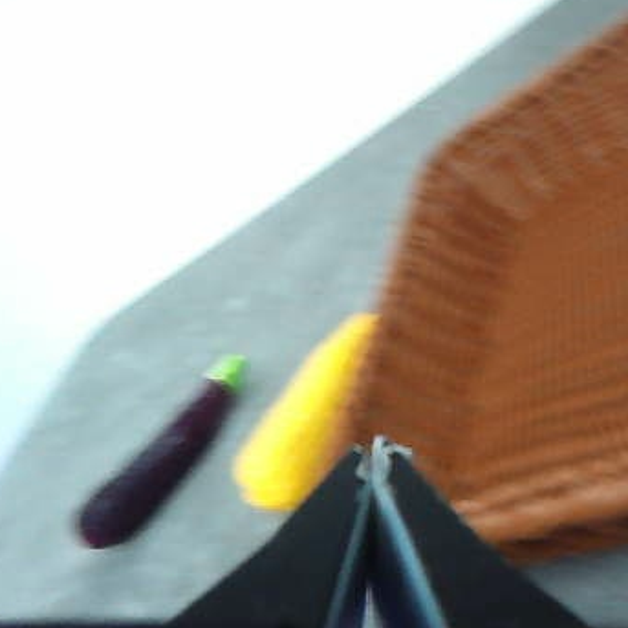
Which way, left or right, would the purple eggplant travel in the picture if someone kicked it straight away from the yellow corn? left
Facing the lens head-on, would the purple eggplant be off to your left or right? right
